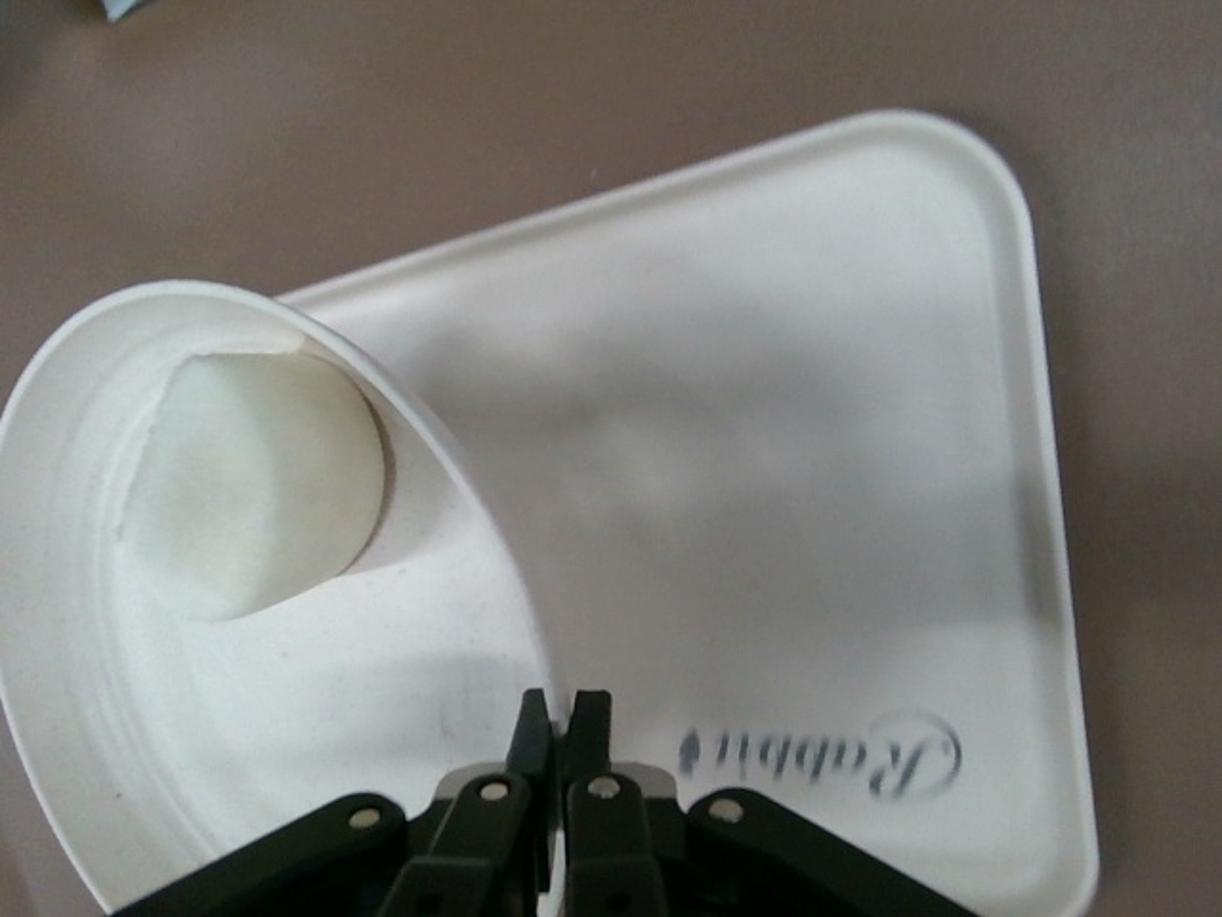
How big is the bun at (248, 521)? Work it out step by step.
Physical span: about 6.7 cm
Edge pixels: (215, 621), (305, 352)
Span in the image = sqrt((305 - 215)^2 + (621 - 352)^2) = 284 px
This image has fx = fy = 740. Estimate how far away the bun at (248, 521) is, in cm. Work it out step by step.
Distance = focal length * physical span / span in the image = 740 * 6.7 / 284 = 17.5 cm
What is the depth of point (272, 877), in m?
0.10
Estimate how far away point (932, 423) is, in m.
0.19
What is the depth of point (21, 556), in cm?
21.4
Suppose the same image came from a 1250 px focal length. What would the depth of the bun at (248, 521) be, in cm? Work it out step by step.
Distance = focal length * physical span / span in the image = 1250 * 6.7 / 284 = 29.5 cm
